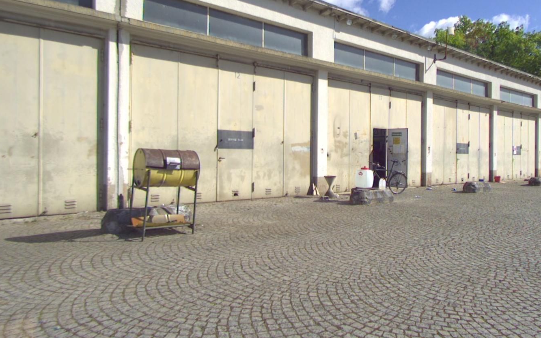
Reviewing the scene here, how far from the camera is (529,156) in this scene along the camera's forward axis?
2216 centimetres

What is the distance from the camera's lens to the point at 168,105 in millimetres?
9533

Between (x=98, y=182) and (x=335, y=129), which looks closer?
(x=98, y=182)

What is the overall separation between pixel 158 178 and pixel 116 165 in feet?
9.64

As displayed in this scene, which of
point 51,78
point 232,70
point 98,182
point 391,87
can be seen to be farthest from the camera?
point 391,87

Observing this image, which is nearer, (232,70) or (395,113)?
(232,70)

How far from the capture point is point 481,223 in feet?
25.6

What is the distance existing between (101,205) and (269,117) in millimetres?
4823

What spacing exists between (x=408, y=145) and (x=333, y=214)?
252 inches

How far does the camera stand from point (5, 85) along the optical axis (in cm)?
769

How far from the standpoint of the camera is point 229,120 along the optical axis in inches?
415

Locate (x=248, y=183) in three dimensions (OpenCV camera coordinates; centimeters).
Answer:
(-59, 38, 1094)

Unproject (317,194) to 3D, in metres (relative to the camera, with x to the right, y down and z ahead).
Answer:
(1.41, 0.74, 12.02)

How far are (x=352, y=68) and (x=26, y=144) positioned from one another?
29.4 ft

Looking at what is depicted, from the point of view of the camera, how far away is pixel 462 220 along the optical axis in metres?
8.19

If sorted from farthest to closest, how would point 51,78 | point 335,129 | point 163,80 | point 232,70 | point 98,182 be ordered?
point 335,129, point 232,70, point 163,80, point 98,182, point 51,78

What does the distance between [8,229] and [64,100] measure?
101 inches

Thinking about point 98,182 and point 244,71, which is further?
point 244,71

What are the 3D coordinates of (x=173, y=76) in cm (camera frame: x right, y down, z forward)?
(-226, -209, 958)

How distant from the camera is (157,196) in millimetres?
9437

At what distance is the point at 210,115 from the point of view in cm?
1020

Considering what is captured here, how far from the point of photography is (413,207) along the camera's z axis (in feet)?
32.2

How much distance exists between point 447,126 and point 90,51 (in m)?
14.1
